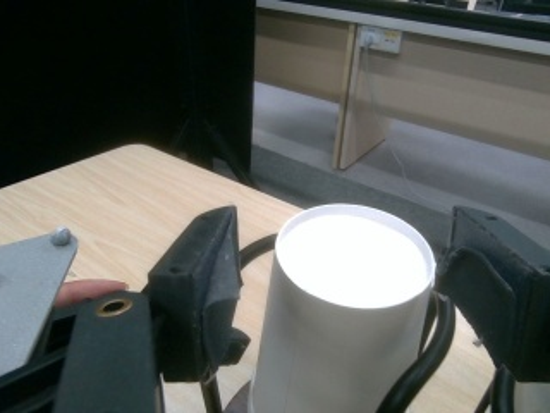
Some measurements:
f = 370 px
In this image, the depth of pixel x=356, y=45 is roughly 1.48 metres.
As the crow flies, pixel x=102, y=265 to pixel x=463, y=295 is 0.31 metres.
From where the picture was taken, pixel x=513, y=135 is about 1.29 metres away.
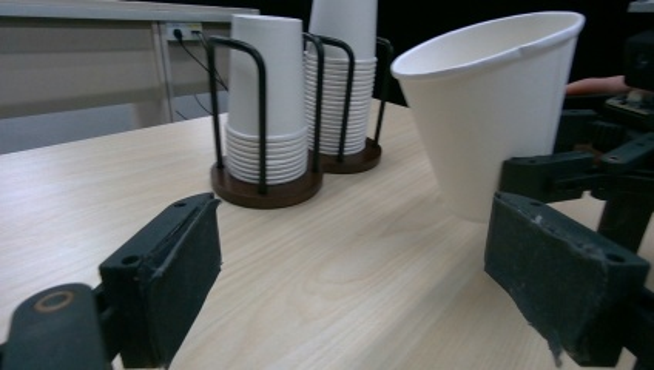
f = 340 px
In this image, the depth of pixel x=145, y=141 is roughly 0.39 metres.
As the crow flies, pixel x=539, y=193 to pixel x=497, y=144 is 0.03 metres.
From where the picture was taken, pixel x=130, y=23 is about 1.37 metres away.
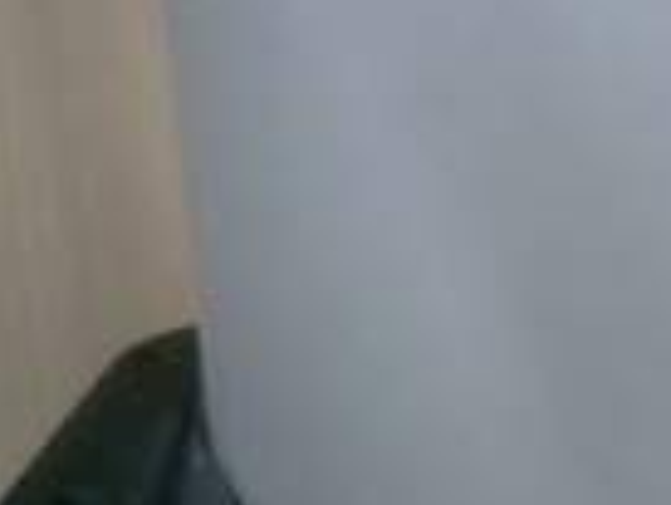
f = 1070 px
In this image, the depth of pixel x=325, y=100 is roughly 0.06 metres.
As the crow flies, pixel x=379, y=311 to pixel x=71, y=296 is 0.13 metres.
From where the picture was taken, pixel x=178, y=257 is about 0.20 metres away.
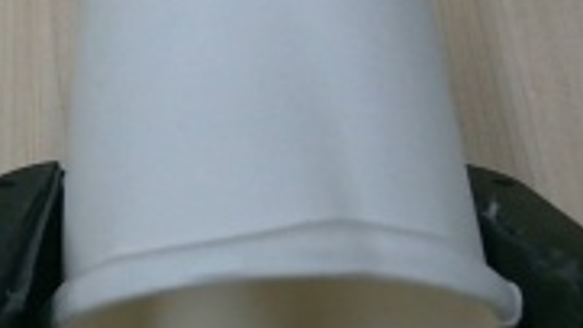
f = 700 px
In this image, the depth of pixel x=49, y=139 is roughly 0.19 metres.
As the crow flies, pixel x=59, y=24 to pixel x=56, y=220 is 0.13 metres.
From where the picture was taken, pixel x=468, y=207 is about 0.08 metres away.
